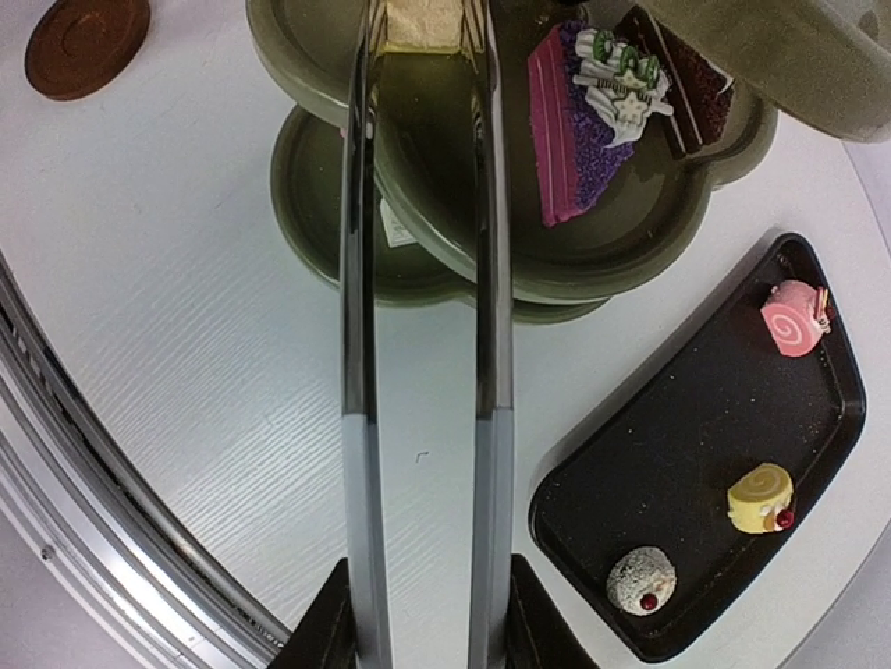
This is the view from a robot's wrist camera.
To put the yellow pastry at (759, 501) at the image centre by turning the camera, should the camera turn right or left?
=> Right
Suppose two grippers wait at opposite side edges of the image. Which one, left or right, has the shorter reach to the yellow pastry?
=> Right
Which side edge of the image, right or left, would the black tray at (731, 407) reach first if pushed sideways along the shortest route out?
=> Right
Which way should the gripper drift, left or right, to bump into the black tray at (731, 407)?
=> Right
